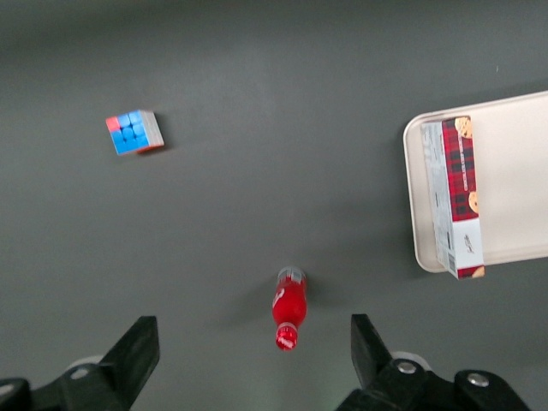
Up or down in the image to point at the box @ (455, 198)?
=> up
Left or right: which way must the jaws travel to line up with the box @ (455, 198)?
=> right
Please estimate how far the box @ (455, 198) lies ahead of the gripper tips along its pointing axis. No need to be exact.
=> 312 mm
